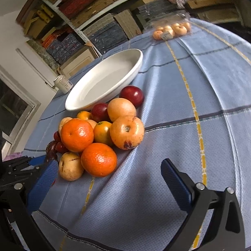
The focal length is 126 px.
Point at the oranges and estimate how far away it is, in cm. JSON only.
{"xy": [98, 160], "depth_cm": 14.3}
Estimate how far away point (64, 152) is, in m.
0.253
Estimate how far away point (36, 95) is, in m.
1.373
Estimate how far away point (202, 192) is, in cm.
5.3
